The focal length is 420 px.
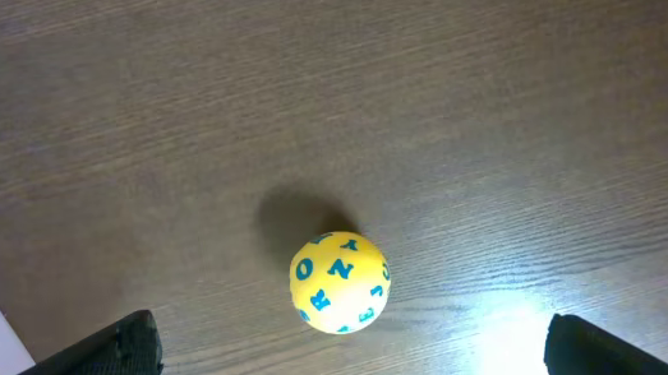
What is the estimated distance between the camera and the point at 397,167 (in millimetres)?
300

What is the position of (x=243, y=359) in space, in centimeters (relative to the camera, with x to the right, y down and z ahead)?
(-6.8, 13.0, 31.8)

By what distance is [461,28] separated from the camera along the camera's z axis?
0.945ft

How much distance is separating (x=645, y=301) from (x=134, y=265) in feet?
1.300

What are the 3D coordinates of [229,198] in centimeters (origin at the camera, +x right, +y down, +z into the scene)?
(-7.4, 0.8, 30.2)

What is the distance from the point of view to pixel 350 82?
0.292 m

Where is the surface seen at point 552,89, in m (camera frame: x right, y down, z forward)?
(0.161, -0.072, 0.294)

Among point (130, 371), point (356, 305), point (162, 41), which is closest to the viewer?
point (130, 371)

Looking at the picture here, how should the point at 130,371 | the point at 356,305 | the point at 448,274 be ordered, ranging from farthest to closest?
the point at 448,274
the point at 356,305
the point at 130,371

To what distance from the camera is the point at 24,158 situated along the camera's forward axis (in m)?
0.296

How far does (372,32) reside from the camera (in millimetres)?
287

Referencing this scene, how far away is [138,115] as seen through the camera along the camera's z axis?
0.961ft

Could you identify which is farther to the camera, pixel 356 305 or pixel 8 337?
pixel 8 337

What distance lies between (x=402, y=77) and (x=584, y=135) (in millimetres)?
145

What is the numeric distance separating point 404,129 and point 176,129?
0.160 meters

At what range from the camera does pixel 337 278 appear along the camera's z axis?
0.809ft

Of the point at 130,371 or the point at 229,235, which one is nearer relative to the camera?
the point at 130,371

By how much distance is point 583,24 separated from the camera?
0.946ft

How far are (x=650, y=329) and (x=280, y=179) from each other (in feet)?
1.053

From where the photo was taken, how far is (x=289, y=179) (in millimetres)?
300

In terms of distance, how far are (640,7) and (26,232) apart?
47.2 centimetres

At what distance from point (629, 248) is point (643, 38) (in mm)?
160

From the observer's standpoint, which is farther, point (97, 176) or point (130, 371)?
point (97, 176)
